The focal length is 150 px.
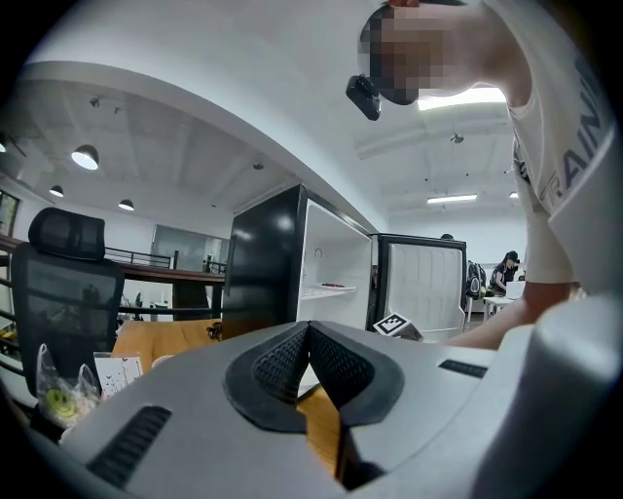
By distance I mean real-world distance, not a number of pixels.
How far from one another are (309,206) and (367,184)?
332.3cm

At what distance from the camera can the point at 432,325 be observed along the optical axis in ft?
1.462

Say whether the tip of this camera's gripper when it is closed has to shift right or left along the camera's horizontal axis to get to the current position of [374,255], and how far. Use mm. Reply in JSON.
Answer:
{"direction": "right", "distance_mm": 249}

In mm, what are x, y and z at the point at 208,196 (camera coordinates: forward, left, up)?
(3793, 3007, 1616)

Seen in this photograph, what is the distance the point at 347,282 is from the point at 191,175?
165.97 inches

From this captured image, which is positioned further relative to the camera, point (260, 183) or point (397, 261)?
point (260, 183)

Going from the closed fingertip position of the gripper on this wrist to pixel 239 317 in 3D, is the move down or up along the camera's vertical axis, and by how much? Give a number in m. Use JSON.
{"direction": "down", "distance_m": 0.123}

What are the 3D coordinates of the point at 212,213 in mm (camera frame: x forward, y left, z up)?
(4364, 3225, 1214)

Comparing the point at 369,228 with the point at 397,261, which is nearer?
the point at 397,261

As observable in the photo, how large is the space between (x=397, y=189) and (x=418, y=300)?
162.89 inches

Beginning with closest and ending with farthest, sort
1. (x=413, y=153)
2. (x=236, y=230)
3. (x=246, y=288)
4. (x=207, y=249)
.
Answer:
(x=246, y=288)
(x=236, y=230)
(x=413, y=153)
(x=207, y=249)

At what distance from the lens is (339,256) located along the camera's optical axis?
2.036 feet

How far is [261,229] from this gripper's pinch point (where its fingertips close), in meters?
0.269

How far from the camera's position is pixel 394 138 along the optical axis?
6.856 ft

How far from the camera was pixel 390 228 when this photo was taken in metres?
4.440

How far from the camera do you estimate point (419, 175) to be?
286.9 cm

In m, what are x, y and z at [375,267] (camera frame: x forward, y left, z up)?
(0.542, -0.257, -0.068)

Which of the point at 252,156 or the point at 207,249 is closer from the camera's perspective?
the point at 252,156

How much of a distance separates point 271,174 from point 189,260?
152.95 inches

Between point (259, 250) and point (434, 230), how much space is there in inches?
200.63

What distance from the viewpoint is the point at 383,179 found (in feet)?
10.851

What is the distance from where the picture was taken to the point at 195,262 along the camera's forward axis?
167.61 inches

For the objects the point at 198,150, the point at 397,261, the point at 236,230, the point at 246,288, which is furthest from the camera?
the point at 198,150

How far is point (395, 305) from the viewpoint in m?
0.486

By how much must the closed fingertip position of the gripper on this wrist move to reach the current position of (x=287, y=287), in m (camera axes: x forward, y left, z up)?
(0.133, 0.044, -0.009)

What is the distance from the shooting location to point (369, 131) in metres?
2.142

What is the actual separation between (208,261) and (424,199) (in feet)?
23.836
